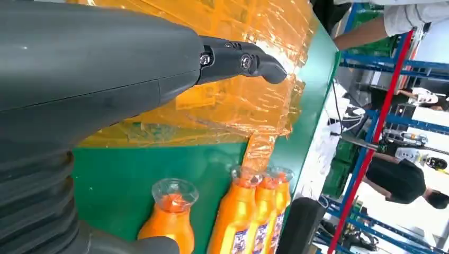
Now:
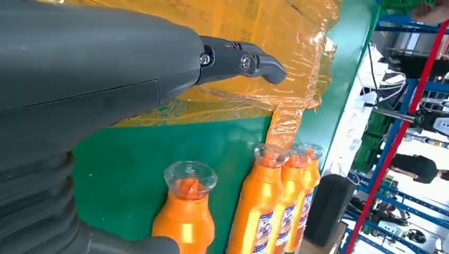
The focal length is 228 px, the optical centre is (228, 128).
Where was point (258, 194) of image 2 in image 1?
[234, 212]
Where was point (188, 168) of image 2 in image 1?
[174, 184]
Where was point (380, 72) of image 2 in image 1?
[343, 106]
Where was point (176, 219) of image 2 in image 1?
[160, 230]
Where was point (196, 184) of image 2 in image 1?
[180, 198]
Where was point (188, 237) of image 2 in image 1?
hidden
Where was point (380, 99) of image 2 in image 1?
[344, 129]
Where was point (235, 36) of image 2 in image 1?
hidden
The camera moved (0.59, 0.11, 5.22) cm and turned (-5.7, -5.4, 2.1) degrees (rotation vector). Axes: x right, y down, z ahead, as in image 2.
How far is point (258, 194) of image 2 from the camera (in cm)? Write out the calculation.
In image 1: (234, 212)
Lens distortion: small
With the camera's turn undone = (234, 212) rotated by (5.7, 5.4, -2.1) degrees = (258, 187)
Shift in y = 187 - 194 = -7 px, too small to triangulate
Depth ≈ 39.6 cm
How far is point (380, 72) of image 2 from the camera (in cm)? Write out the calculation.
In image 1: (343, 106)
Lens distortion: small
With the camera's turn undone = (343, 106) rotated by (5.7, 5.4, -2.1) degrees = (372, 76)
Shift in x = 372 - 380 = -8 px, too small to triangulate
Depth ≈ 69.3 cm
